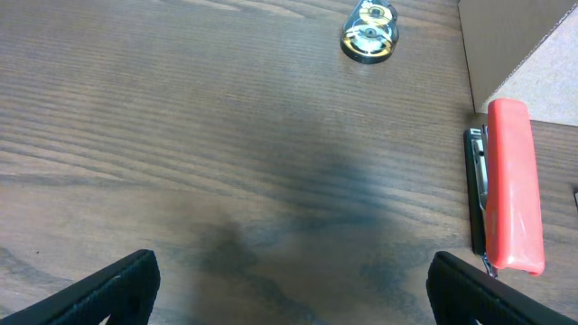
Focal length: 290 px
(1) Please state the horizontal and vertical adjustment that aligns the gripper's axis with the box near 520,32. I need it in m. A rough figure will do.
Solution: Go 0.14m to the right and 0.07m up.
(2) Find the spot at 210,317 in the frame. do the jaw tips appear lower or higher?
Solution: In the frame, the jaw tips appear higher than the spot at 210,317.
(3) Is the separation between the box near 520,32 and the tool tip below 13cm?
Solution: no
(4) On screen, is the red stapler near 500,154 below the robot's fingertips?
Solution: No.
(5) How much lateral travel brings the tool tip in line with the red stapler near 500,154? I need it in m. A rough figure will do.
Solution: Something like 0.12m to the right.
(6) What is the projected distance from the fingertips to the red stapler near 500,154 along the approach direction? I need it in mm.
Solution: 79mm or so.
